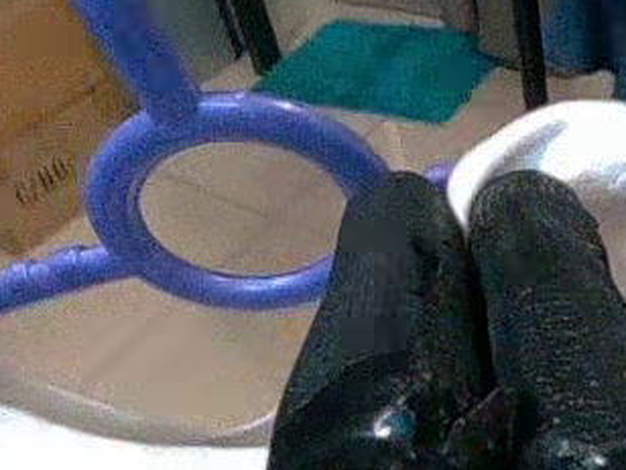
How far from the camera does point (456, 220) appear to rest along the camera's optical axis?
0.279 ft

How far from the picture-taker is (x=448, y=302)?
0.233 feet

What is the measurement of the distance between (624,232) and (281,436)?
49 millimetres

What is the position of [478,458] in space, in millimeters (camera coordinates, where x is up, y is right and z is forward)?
(-16, 12, 61)

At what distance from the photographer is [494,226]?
7.9 cm

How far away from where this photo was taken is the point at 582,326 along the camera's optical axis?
64mm

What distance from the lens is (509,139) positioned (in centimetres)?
9.2

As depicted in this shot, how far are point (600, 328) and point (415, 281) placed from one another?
0.017m

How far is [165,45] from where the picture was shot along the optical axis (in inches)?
4.29

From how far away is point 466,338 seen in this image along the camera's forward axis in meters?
0.069

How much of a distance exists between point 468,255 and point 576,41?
2.319 feet

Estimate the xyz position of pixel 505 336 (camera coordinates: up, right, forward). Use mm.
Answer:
(-8, 16, 67)

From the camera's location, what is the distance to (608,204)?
8.9 centimetres

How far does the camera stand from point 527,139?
91mm

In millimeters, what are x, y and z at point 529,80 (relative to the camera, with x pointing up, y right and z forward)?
(136, 192, 694)
